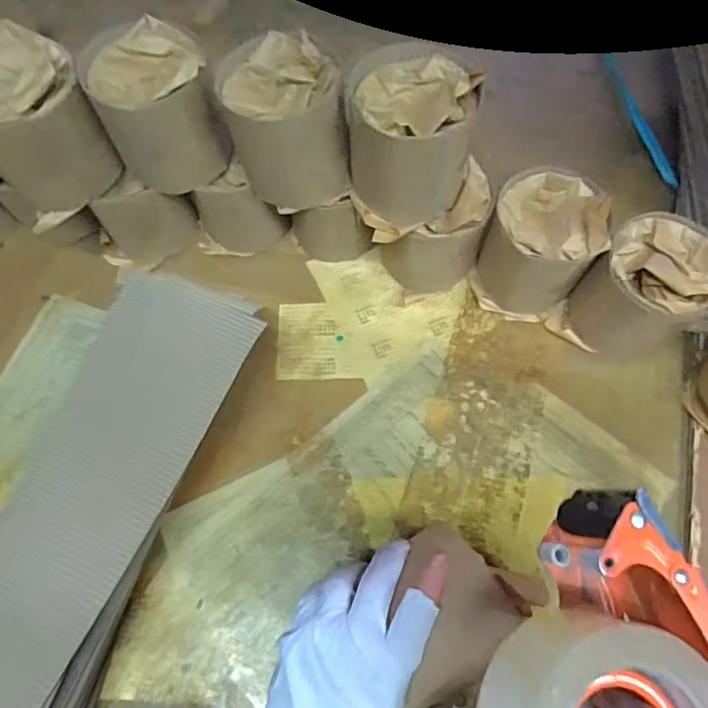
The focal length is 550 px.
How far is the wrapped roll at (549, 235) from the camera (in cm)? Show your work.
Edges: (569, 172), (515, 319)
Physical span ≈ 14.4 cm
Span in the image = √((569 - 515)² + (319 - 172)²) = 157 px
Depth = focal length · physical span / span in the image = 550 · 14.4 / 157 = 50.4 cm
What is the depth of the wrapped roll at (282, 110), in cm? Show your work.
Edges: (281, 31), (281, 212)
Physical span ≈ 14.9 cm
Span in the image = 212 - 31 = 181 px
Depth = focal length · physical span / span in the image = 550 · 14.9 / 181 = 45.3 cm
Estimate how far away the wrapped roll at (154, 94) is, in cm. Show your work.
Edges: (117, 26), (198, 188)
Physical span ≈ 15.2 cm
Span in the image = √((198 - 117)² + (188 - 26)²) = 181 px
Depth = focal length · physical span / span in the image = 550 · 15.2 / 181 = 46.2 cm
